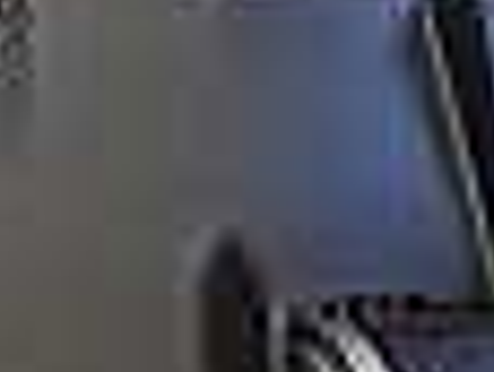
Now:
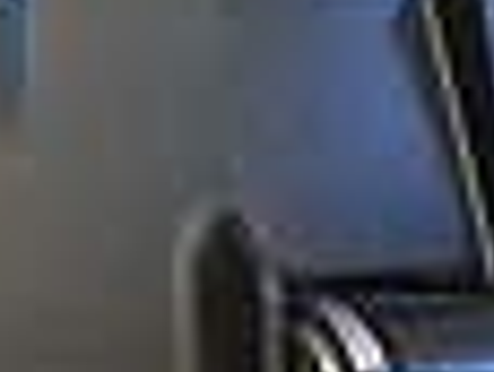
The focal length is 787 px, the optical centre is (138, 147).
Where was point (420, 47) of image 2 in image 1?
[420, 64]
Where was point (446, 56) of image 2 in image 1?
[446, 71]
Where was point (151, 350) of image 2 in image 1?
[158, 369]
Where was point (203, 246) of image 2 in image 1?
[210, 265]
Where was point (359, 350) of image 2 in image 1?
[365, 370]
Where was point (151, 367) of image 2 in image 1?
out of view
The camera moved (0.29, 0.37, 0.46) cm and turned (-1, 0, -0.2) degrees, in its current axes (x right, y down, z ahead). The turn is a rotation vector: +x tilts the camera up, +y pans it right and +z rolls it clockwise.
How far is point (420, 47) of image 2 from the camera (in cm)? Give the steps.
In image 1: (420, 64)
Lens distortion: small
Without the rotation = (420, 64) rotated by (1, 0, 0.2) degrees = (421, 51)
Shift in y = 51 − 47 = 4 px, too small to triangulate
Depth ≈ 56.8 cm
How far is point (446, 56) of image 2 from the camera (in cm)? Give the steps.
In image 1: (446, 71)
Lens distortion: small
Without the rotation = (446, 71) rotated by (1, 0, 0.2) degrees = (447, 58)
Shift in y = 58 − 56 = 2 px, too small to triangulate
Depth ≈ 56.2 cm
